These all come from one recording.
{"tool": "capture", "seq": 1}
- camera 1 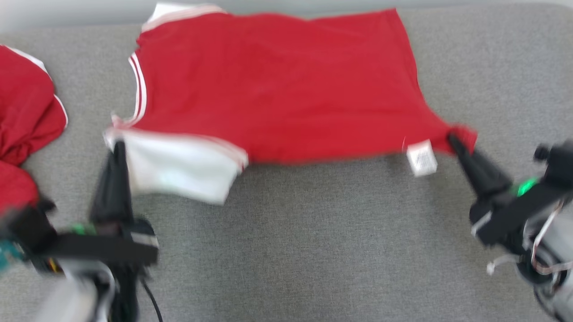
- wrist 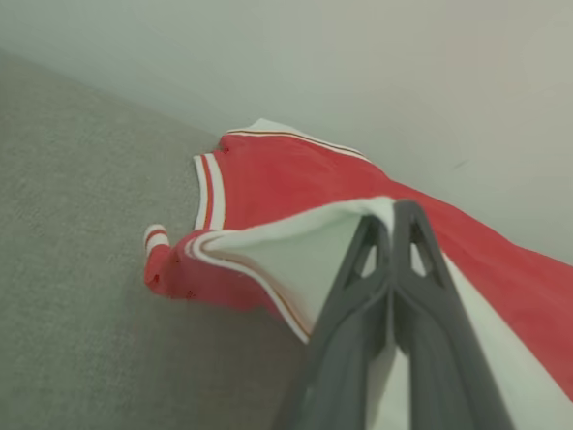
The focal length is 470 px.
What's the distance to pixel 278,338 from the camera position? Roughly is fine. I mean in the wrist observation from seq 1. about 238 mm
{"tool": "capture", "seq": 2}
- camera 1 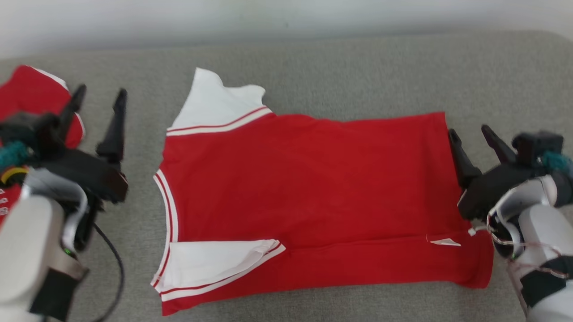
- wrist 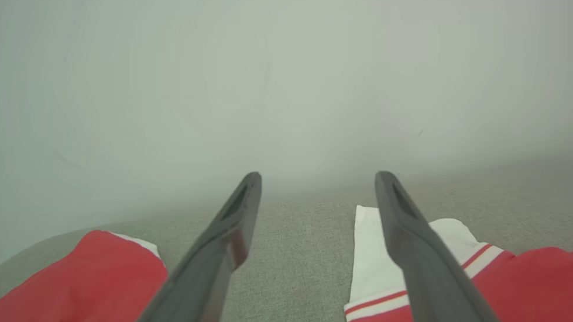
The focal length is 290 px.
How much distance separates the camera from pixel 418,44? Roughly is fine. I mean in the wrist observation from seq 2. about 409 mm
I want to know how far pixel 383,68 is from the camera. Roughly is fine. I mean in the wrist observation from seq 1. about 467 mm
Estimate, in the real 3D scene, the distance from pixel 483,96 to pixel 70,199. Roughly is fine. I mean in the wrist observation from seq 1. about 407 mm
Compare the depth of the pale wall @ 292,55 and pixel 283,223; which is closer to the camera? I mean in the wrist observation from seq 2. pixel 283,223
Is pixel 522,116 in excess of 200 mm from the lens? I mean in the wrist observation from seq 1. yes
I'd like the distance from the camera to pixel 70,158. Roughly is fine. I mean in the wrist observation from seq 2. about 448 mm
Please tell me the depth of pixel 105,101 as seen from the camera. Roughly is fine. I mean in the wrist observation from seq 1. about 355 mm
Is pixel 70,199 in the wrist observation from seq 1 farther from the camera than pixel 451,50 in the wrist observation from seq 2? no
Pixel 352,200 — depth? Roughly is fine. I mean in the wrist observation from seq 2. about 345 mm
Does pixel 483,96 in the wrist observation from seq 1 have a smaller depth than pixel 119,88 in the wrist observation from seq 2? no
